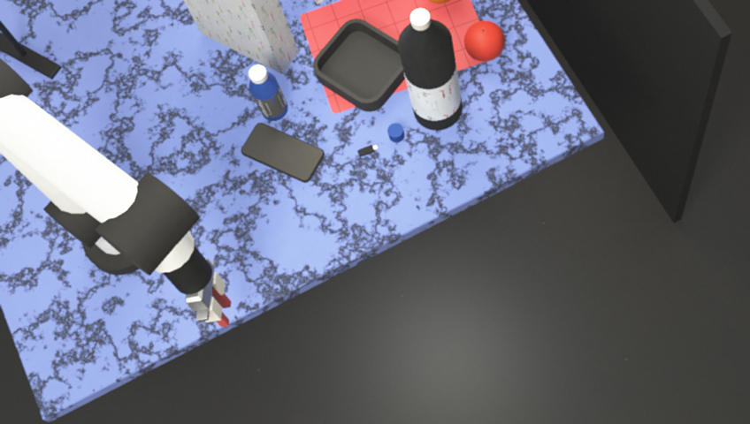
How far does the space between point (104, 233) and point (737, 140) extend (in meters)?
1.640

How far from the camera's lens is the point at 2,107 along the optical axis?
1.612m

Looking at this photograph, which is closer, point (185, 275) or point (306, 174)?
point (185, 275)

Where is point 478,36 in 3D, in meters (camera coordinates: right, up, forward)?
(0.181, 0.308, 2.072)

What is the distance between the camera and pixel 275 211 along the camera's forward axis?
6.801 ft

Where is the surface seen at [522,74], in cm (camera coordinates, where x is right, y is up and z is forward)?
(26.3, 24.5, 210.6)

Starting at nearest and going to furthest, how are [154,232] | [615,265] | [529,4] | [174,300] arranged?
[154,232]
[174,300]
[615,265]
[529,4]

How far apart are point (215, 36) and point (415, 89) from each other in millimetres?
451

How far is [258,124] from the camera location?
6.998 ft

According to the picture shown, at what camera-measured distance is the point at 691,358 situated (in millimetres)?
2541

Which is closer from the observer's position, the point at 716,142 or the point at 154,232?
the point at 154,232

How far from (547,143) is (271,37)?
0.516 meters

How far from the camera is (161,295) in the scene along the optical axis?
2043 mm

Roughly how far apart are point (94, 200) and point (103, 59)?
0.687 meters

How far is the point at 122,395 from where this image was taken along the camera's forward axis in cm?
268.9

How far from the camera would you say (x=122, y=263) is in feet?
6.685

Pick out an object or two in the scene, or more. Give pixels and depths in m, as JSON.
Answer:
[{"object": "phone", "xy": [282, 152], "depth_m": 2.106}]

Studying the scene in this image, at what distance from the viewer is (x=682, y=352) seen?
2548mm
